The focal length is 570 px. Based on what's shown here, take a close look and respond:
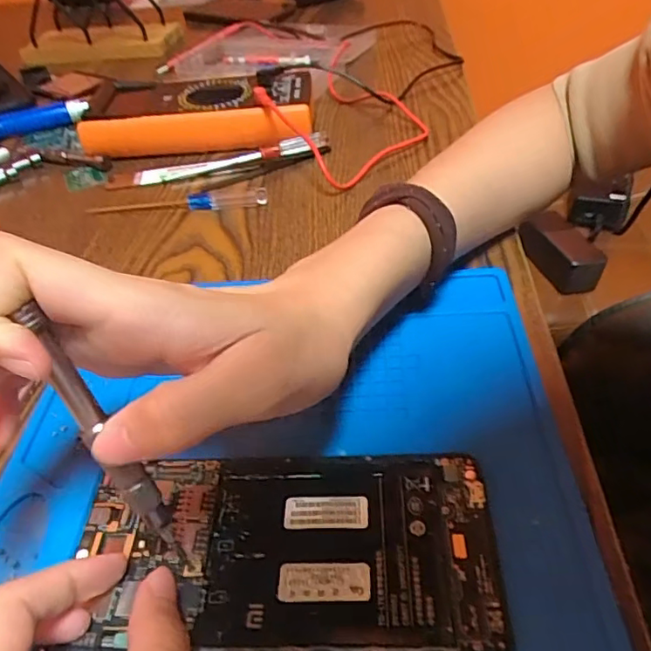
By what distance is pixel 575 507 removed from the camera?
20.9 cm

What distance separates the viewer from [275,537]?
0.206m

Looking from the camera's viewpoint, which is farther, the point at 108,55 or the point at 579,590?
the point at 108,55

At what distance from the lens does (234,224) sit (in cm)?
37.2

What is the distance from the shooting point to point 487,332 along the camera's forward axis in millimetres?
278

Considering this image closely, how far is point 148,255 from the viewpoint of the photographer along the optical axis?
1.162 feet

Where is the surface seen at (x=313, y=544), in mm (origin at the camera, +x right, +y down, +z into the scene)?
(-4, 78, 203)

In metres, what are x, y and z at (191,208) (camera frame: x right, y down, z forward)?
(-0.091, -0.080, 0.389)

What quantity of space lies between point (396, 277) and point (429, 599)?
12.1 centimetres

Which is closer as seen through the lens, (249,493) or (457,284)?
(249,493)

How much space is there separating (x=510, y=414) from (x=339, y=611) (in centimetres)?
10.7

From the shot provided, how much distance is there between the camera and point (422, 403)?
0.250m

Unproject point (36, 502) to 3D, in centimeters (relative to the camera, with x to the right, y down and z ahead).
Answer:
(-11.5, 7.0, 22.7)

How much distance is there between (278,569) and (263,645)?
2.4 cm

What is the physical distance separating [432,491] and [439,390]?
55 millimetres

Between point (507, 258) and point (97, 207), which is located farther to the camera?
point (97, 207)

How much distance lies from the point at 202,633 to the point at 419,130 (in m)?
0.387

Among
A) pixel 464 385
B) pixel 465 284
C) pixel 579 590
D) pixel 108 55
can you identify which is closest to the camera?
pixel 579 590

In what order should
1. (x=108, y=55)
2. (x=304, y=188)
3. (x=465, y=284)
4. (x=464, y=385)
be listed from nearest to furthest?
(x=464, y=385), (x=465, y=284), (x=304, y=188), (x=108, y=55)

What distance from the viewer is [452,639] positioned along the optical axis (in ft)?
0.576

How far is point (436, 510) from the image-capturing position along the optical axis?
20.7 centimetres

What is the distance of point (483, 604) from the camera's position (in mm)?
182

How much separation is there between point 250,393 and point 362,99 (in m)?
0.395
